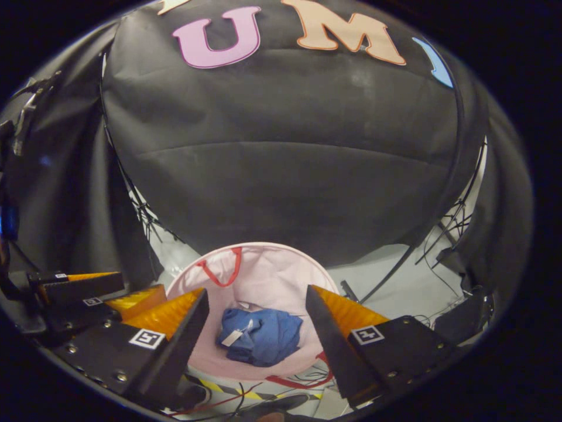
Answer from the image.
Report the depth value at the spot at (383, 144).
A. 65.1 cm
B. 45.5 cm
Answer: B. 45.5 cm
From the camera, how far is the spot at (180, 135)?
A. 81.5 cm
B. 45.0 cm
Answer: B. 45.0 cm
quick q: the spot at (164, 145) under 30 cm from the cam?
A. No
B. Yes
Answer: A. No
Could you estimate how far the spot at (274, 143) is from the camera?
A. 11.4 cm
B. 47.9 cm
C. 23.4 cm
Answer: B. 47.9 cm
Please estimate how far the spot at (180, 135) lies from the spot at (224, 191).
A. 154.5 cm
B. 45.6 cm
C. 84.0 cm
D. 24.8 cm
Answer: D. 24.8 cm
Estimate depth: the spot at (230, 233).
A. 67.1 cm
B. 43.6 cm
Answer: A. 67.1 cm
